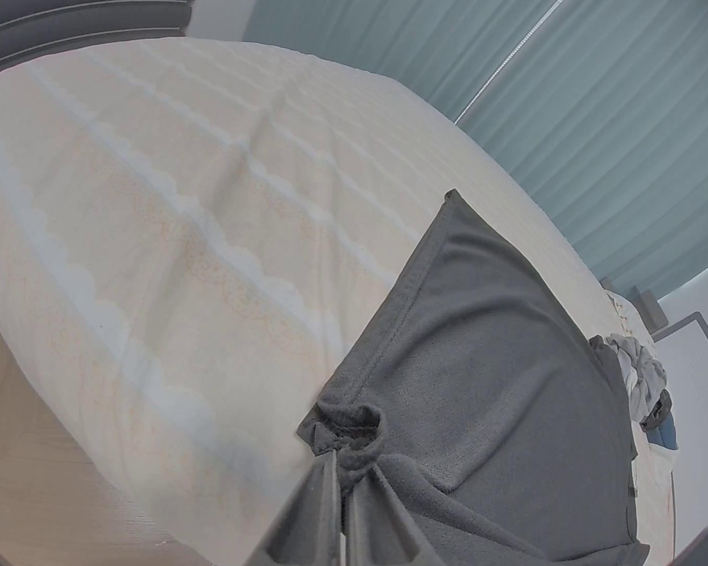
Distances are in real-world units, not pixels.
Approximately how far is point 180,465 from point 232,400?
35 mm

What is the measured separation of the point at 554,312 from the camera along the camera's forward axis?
1.057 feet

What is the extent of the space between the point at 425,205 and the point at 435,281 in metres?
0.132

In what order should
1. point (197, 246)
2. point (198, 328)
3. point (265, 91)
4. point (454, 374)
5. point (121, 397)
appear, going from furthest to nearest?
point (265, 91) > point (454, 374) > point (197, 246) > point (198, 328) > point (121, 397)

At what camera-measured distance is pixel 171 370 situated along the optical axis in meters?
0.092

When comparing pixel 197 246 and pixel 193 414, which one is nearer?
pixel 193 414

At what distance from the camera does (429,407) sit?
0.475ft

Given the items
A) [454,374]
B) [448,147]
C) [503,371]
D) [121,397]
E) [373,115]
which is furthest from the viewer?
[448,147]

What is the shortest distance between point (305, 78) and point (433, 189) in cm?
31.0

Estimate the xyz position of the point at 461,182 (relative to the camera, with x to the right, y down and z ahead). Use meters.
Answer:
(0.195, -0.186, 0.466)

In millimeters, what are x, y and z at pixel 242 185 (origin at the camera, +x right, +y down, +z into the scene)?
(-77, -70, 177)

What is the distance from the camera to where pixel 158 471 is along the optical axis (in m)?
0.073

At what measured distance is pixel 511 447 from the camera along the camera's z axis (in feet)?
0.523

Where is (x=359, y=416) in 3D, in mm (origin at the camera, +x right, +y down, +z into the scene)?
(3, 58, 108)

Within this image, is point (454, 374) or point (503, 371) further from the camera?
point (503, 371)

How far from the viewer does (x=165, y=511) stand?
0.069 m

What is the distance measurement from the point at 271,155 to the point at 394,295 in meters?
0.157

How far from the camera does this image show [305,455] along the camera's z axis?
0.322 feet

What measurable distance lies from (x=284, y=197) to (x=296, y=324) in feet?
0.341

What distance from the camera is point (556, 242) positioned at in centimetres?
78.5

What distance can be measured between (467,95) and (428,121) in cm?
92.4

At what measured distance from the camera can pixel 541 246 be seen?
57.1 centimetres

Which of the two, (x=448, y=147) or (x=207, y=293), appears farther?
(x=448, y=147)
